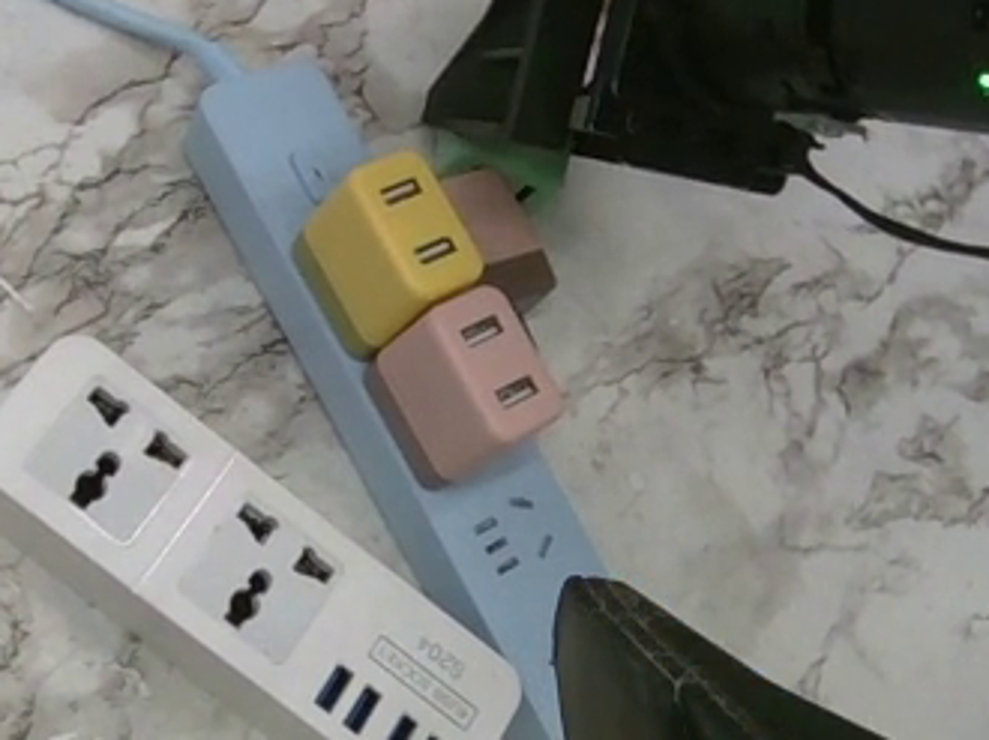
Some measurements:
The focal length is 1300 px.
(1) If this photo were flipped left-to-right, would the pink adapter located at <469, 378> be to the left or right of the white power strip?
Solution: left
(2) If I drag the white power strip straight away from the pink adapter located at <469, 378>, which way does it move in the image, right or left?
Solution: left
